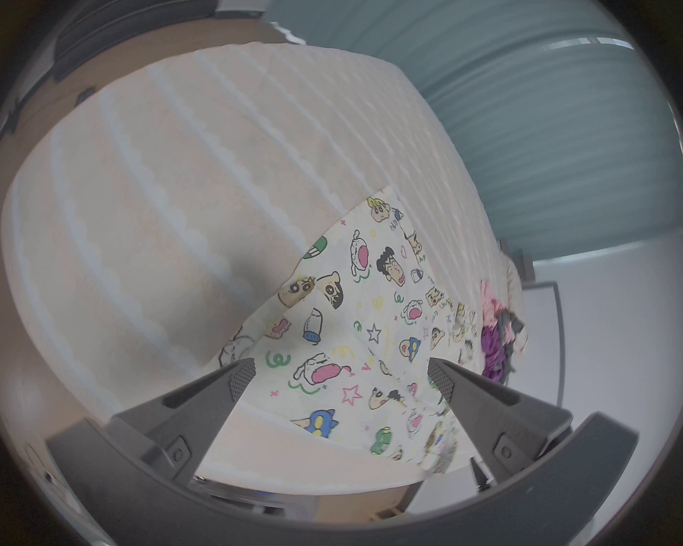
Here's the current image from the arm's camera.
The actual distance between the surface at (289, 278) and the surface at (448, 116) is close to 153.7cm.
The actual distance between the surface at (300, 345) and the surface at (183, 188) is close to 18.0cm.
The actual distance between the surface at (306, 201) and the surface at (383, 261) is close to 13.5cm.
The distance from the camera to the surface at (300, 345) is 15.7cm.
